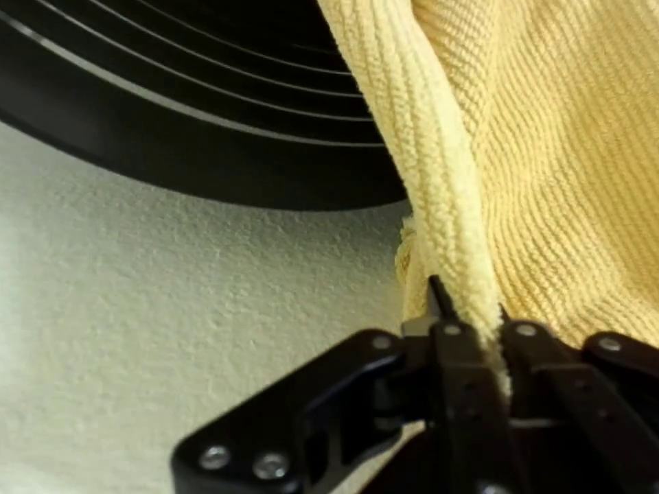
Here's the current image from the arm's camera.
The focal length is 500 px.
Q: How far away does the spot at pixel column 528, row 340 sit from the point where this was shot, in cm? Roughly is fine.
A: Approx. 12cm.
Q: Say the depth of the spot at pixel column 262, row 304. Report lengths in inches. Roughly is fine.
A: Approx. 15in.
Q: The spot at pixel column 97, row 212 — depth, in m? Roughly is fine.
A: Approx. 0.43m.
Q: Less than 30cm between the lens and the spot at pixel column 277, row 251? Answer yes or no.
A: No.
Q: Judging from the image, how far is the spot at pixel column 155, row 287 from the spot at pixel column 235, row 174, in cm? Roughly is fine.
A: Approx. 11cm.
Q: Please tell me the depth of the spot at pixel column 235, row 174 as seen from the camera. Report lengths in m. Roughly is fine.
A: Approx. 0.33m.
